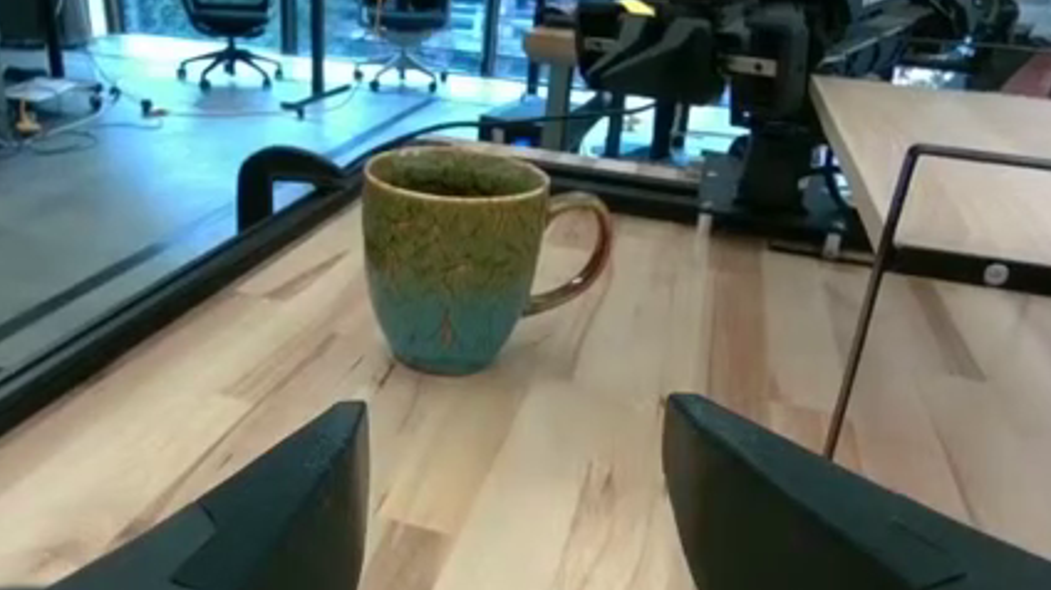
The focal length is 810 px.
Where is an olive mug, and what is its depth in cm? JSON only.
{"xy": [457, 254], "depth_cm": 41.9}
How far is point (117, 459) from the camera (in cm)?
38.1
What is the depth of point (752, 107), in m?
0.571
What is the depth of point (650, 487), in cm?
39.1
